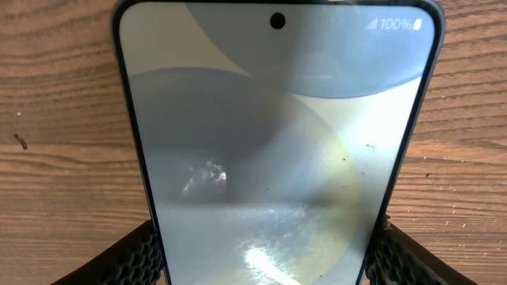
**Tell me the gap between the fingertips and the phone near <275, 85>. Answer in mm. Roughly is fine. Just the number.**
59

